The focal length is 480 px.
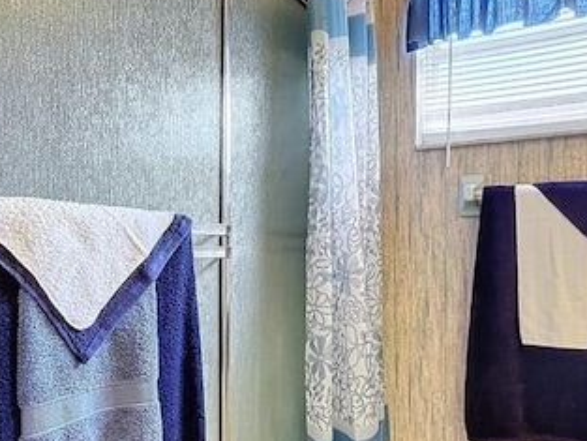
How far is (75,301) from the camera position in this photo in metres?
0.62

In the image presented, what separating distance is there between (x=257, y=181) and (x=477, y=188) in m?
0.69

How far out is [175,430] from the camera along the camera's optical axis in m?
0.80

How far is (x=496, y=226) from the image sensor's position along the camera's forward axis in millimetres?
1446

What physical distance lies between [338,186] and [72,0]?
78 centimetres

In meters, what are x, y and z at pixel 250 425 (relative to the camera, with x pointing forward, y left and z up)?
(1.24, 0.12, -0.54)

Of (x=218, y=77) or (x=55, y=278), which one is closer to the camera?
(x=55, y=278)

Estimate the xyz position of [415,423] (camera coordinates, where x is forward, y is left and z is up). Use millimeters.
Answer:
(1600, -399, -679)

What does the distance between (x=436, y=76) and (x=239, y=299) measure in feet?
3.30

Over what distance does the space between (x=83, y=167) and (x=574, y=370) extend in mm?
1345

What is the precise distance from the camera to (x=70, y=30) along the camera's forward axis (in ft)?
2.67

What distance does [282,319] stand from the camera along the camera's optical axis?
4.64 ft

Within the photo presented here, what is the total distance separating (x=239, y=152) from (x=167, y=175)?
0.27 metres

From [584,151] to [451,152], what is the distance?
1.18 ft

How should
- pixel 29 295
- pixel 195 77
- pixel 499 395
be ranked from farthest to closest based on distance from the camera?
pixel 499 395 → pixel 195 77 → pixel 29 295

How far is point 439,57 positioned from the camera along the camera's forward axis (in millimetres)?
1652

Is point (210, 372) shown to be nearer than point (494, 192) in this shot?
Yes

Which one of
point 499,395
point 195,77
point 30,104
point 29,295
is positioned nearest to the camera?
point 29,295

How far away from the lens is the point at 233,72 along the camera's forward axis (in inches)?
48.7

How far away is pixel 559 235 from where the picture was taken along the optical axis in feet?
4.52

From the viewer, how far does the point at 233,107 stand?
1.23 m

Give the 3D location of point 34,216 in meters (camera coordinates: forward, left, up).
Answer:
(0.59, 0.33, 0.00)

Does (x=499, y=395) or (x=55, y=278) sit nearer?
(x=55, y=278)
